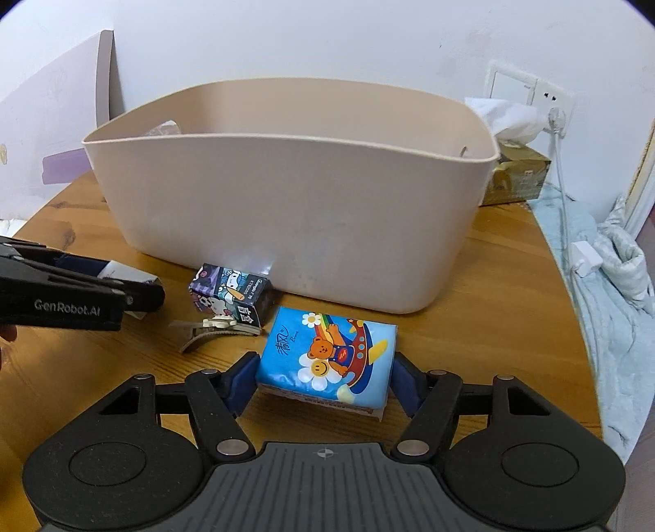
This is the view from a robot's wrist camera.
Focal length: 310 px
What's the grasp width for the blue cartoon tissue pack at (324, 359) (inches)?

2 inches

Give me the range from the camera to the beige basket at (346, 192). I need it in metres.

0.13 metres

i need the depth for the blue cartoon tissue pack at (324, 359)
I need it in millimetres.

129 millimetres

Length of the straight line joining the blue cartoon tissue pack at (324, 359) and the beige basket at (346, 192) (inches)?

3 inches

